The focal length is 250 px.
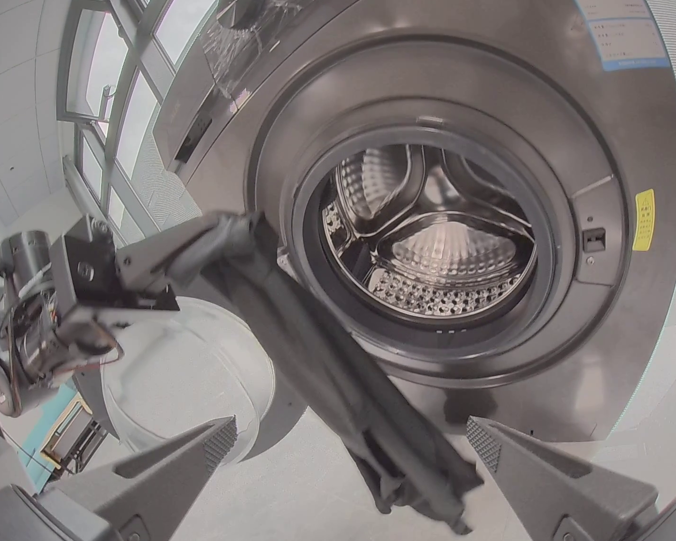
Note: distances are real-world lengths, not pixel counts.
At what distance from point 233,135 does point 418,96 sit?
0.690 feet

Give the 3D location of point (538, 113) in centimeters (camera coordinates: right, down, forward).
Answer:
(14.5, -12.0, 13.3)

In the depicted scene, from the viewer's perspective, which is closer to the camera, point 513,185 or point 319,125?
point 513,185

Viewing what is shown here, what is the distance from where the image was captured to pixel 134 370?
0.299 m

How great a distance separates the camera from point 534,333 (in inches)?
9.34

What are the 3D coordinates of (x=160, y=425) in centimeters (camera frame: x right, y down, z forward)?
(-32.8, 27.3, 33.7)

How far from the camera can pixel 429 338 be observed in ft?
1.203

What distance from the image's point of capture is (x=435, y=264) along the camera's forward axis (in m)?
0.548

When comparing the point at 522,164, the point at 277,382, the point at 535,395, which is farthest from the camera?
the point at 277,382

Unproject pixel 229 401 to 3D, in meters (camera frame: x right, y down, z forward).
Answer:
(-0.160, 0.187, 0.311)

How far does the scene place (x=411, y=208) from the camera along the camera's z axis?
1.742ft

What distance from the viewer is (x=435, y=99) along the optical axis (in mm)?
169

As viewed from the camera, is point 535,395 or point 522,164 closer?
point 522,164

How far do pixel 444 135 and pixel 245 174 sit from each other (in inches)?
9.29

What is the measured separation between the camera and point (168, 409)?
1.109 ft

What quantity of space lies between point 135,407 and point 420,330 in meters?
0.515

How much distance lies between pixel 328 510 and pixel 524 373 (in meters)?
0.555

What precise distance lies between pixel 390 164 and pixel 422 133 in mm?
337

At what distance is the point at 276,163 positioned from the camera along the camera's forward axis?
27.6 centimetres

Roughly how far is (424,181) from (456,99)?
32.9 cm

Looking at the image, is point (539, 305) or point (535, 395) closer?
point (539, 305)

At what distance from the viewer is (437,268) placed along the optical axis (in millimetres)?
541

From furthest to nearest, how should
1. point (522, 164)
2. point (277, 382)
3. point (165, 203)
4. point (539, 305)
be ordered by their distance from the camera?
1. point (165, 203)
2. point (277, 382)
3. point (539, 305)
4. point (522, 164)
